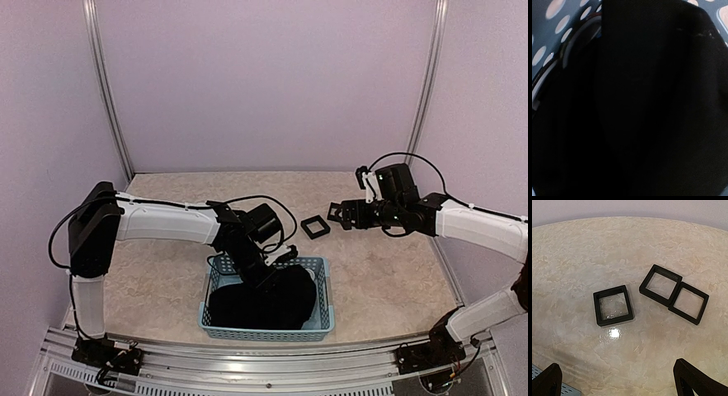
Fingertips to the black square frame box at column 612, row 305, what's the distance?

19.7 centimetres

